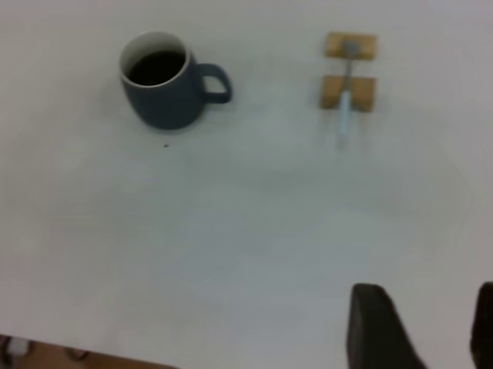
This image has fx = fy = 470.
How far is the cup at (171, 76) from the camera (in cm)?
52.7
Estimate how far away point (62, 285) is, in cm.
51.1
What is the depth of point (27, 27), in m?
0.67
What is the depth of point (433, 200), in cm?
51.6
